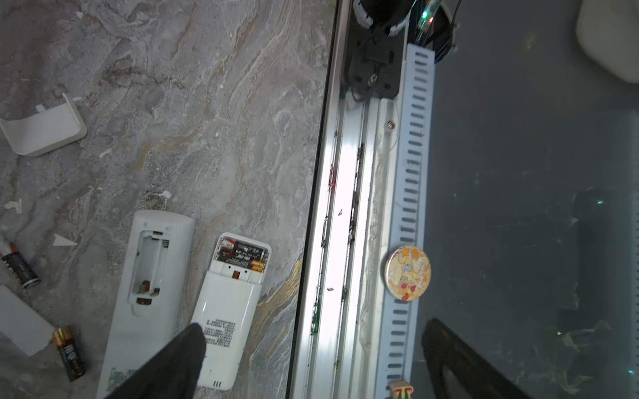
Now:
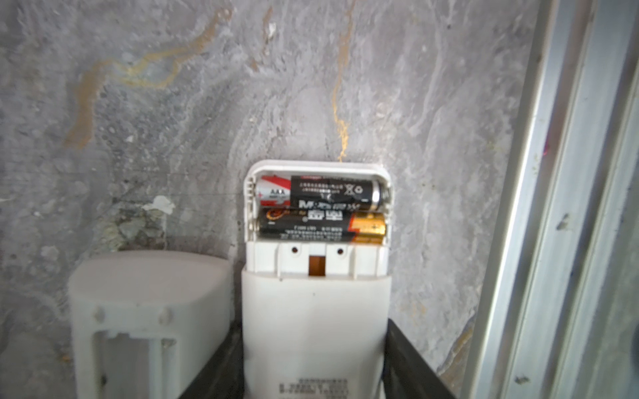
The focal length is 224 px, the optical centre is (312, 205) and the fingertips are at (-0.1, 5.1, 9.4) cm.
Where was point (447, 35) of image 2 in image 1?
[283, 139]
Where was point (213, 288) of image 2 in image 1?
[185, 221]
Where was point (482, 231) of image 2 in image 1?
[303, 214]
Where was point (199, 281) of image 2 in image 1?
[182, 220]
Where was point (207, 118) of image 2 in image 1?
[189, 163]
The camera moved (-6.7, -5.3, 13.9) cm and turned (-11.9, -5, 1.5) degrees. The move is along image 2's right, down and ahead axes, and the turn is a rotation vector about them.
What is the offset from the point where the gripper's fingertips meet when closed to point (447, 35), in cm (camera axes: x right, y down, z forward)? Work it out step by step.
Match in image 1: (283, 139)
Lens distortion: small
Corrected for the turn = (283, 139) rotated by (11.9, 5, -1.5) degrees = (299, 86)
Parallax in x = 299 - 447 = -148 px
Pixels from centre = 299 - 312 = -13 px
Depth = (focal length * move right - pixels from centre * move ahead) / parallax = (224 * (-6.7) - (-13) * 13.9) / (-148) = (-1500.8 - (-180.7)) / (-148) = -1320.1 / (-148) = 8.9 cm
Right of the camera: about 5.4 cm
Down from the camera: about -6.4 cm
From the fingertips = (right, down, depth) - fingertips = (5.4, -6.4, 8.9) - (-0.1, 5.1, 9.4) = (5.5, -11.5, -0.5) cm
Between the fingers? no
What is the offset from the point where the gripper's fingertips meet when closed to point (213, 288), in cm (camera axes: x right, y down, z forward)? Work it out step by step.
Match in image 1: (185, 221)
Lens distortion: small
Corrected for the turn = (185, 221) rotated by (11.9, 5, -1.5) degrees = (209, 178)
Parallax in y = 178 - 288 = -110 px
Pixels from centre = 178 - 205 = -27 px
Depth = (focal length * move down - pixels from centre * move ahead) / parallax = (224 * (-5.3) - (-27) * 13.9) / (-110) = (-1187.2 - (-375.3)) / (-110) = -811.9 / (-110) = 7.4 cm
Right of the camera = (x - centre x) * depth / focal length = (213 - 312) * 7.4 / 224 = -3.3 cm
Down from the camera = (y - centre y) * depth / focal length = (288 - 205) * 7.4 / 224 = 2.7 cm
From the fingertips = (right, down, depth) - fingertips = (-3.3, 2.7, 7.4) - (-0.1, 5.1, 9.4) = (-3.2, -2.4, -2.0) cm
Between the fingers? no
